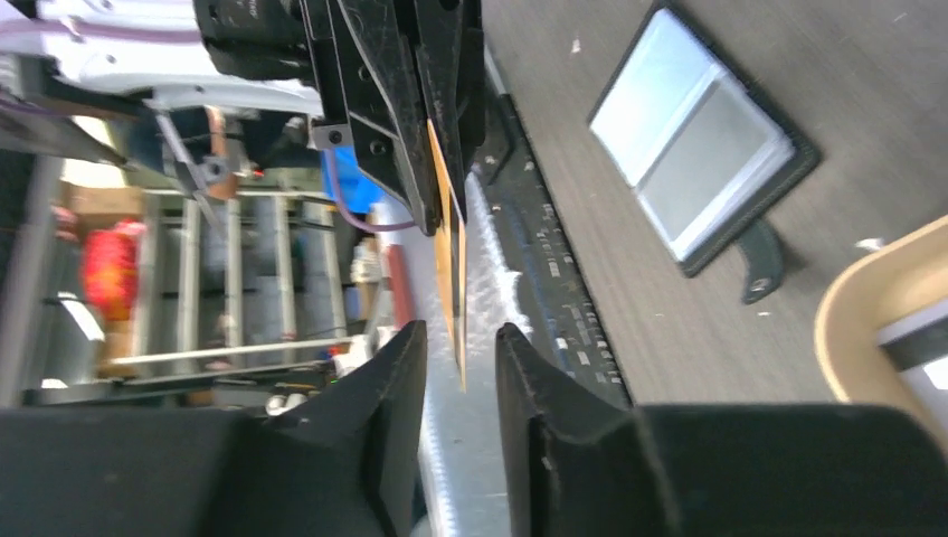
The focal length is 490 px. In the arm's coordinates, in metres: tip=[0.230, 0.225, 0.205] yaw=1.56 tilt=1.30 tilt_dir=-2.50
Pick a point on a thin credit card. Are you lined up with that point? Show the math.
Thin credit card: at (448, 235)
Going straight down, the gripper lands at: (833, 309)
Offset right in the image ≈ -0.003 m
Offset up in the image ≈ 0.031 m
Image right, in the arm's axes = (cos(yaw), sin(yaw)) = (cos(1.56), sin(1.56)) = (0.011, 1.000)
Image up, in the arm's axes = (-sin(yaw), cos(yaw)) = (-1.000, 0.011)
Move = offset right × image right + offset up × image up = -0.003 × (0.011, 1.000) + 0.031 × (-1.000, 0.011) = (-0.031, -0.003) m
Target = tip + move = (0.230, 0.225) + (-0.031, -0.003) = (0.199, 0.222) m
Length of the move = √((-0.031)² + (-0.003)²) = 0.031 m
Lined up (within 0.02 m)? 0.031 ≥ 0.02, so no
